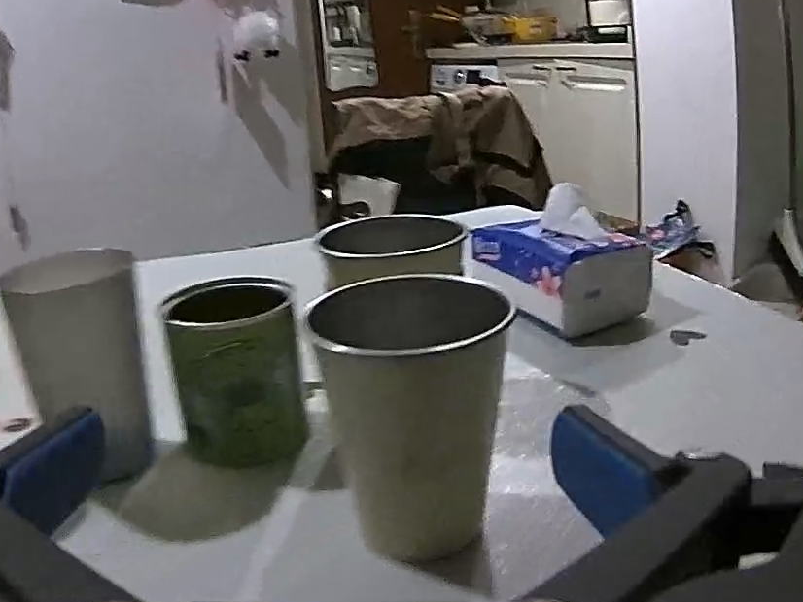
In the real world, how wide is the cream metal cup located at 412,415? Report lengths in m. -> About 0.065 m, judging by the image.
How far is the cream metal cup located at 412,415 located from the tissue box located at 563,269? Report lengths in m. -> Estimated: 0.243 m.
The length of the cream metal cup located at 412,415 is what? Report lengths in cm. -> close to 12.0 cm
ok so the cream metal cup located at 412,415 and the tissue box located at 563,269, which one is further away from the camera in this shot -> The farther one is the tissue box.
